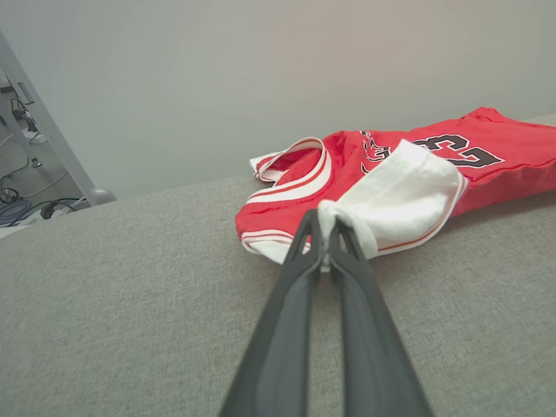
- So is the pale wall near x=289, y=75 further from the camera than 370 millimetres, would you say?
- yes
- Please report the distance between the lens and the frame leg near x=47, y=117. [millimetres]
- Roughly 505 millimetres from the viewpoint.
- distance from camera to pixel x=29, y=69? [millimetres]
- About 454 millimetres.
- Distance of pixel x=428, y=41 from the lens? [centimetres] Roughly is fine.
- 49 centimetres or so.
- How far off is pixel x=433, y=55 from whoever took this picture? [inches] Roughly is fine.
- Pixel x=433, y=55 sits about 20 inches away.
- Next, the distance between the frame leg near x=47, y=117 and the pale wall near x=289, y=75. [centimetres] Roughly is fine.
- Roughly 42 centimetres in a straight line.
